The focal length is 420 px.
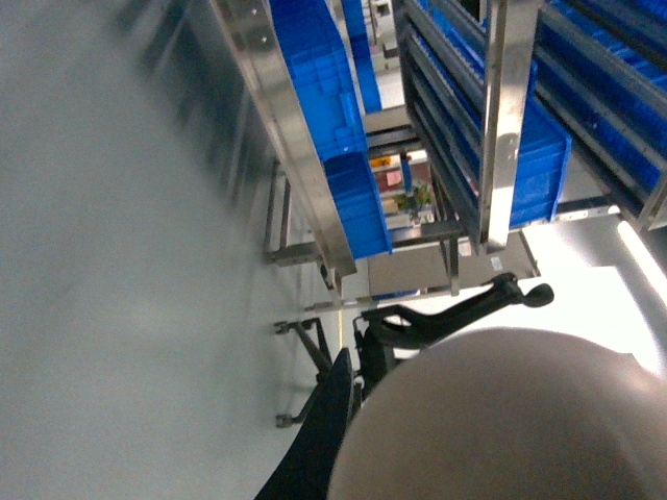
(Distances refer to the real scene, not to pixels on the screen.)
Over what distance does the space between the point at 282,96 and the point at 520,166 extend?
2.386ft

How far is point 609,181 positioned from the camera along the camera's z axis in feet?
5.306

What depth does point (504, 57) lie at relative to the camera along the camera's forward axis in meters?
0.951

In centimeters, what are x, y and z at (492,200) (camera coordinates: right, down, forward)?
(46.7, -18.9, 133.1)

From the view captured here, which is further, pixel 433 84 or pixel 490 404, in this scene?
pixel 433 84

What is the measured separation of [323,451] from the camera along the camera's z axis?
9.4 centimetres

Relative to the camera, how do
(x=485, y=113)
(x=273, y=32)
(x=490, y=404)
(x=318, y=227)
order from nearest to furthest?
(x=490, y=404) → (x=273, y=32) → (x=485, y=113) → (x=318, y=227)

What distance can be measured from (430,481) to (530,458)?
0.017m

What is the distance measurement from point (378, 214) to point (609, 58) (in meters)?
0.977

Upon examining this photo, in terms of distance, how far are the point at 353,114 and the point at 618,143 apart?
1.088m

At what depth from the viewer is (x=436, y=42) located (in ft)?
4.709

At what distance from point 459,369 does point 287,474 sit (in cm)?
4.4

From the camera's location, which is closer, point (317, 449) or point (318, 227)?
point (317, 449)

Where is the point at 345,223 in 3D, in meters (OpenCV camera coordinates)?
(0.002, -0.126, 1.443)

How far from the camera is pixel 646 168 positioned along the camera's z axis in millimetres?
1464

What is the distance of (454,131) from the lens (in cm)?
159.1

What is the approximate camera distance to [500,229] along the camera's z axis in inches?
57.29

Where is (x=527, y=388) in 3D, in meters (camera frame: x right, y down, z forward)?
(0.034, 0.024, 0.078)

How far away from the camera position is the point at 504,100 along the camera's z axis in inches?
40.95

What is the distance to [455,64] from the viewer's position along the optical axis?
131.6 cm

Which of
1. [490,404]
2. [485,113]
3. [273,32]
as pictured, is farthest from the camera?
[485,113]

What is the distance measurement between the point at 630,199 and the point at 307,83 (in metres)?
1.267
